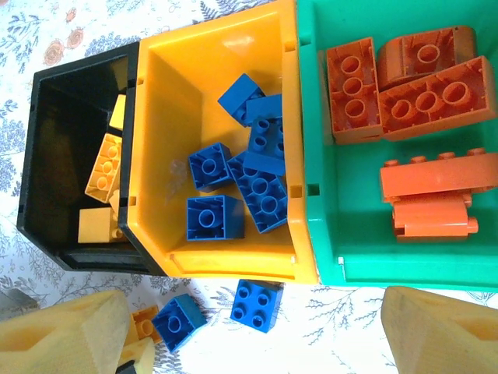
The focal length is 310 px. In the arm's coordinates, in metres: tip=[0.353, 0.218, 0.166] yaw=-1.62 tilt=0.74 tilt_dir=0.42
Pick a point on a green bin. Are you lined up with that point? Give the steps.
Green bin: at (342, 234)
Going straight down, the gripper lands at: (319, 274)
Gap right in the picture ≈ 0.012 m
Gap up in the picture ≈ 0.026 m
Picture right, in the arm's axes = (cos(yaw), sin(yaw)) = (cos(-1.62), sin(-1.62)) = (-0.049, -0.999)
Picture up, in the arm's axes = (-sin(yaw), cos(yaw)) = (0.999, -0.049)
Move = gap right · picture right + gap up · picture up = 0.012 · (-0.049, -0.999) + 0.026 · (0.999, -0.049) = (0.025, -0.013) m
Target = tip + move = (0.353, 0.218) + (0.025, -0.013) = (0.378, 0.205) m
Distance to move = √(0.025² + (-0.013)²) = 0.028 m
Lined up (within 0.02 m)? 0.028 ≥ 0.02, so no
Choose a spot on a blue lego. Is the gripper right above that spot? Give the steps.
Blue lego: at (257, 305)
Going straight down, the gripper lands at: (319, 274)
Gap right in the picture ≈ -0.052 m
Gap up in the picture ≈ -0.024 m
Picture right, in the arm's axes = (cos(yaw), sin(yaw)) = (cos(-1.62), sin(-1.62)) = (-0.049, -0.999)
Picture up, in the arm's axes = (-sin(yaw), cos(yaw)) = (0.999, -0.049)
Move = gap right · picture right + gap up · picture up = -0.052 · (-0.049, -0.999) + (-0.024) · (0.999, -0.049) = (-0.021, 0.053) m
Target = tip + move = (0.353, 0.218) + (-0.021, 0.053) = (0.332, 0.271) m
Distance to move = √((-0.021)² + 0.053²) = 0.057 m
Lined up (within 0.02 m)? 0.057 ≥ 0.02, so no
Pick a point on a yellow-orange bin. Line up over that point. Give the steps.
Yellow-orange bin: at (167, 86)
Going straight down, the gripper lands at: (319, 274)
Gap right in the picture ≈ -0.104 m
Gap up in the picture ≈ 0.143 m
Picture right, in the arm's axes = (cos(yaw), sin(yaw)) = (cos(-1.62), sin(-1.62)) = (-0.049, -0.999)
Picture up, in the arm's axes = (-sin(yaw), cos(yaw)) = (0.999, -0.049)
Move = gap right · picture right + gap up · picture up = -0.104 · (-0.049, -0.999) + 0.143 · (0.999, -0.049) = (0.148, 0.097) m
Target = tip + move = (0.353, 0.218) + (0.148, 0.097) = (0.501, 0.315) m
Distance to move = √(0.148² + 0.097²) = 0.177 m
Lined up before moving (within 0.02 m)? 0.177 ≥ 0.02, so no
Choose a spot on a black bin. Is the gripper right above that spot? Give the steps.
Black bin: at (66, 132)
Going straight down, the gripper lands at: (319, 274)
Gap right in the picture ≈ -0.225 m
Gap up in the picture ≈ 0.128 m
Picture right, in the arm's axes = (cos(yaw), sin(yaw)) = (cos(-1.62), sin(-1.62)) = (-0.049, -0.999)
Picture up, in the arm's axes = (-sin(yaw), cos(yaw)) = (0.999, -0.049)
Move = gap right · picture right + gap up · picture up = -0.225 · (-0.049, -0.999) + 0.128 · (0.999, -0.049) = (0.139, 0.219) m
Target = tip + move = (0.353, 0.218) + (0.139, 0.219) = (0.492, 0.437) m
Distance to move = √(0.139² + 0.219²) = 0.259 m
Lined up (within 0.02 m)? 0.259 ≥ 0.02, so no
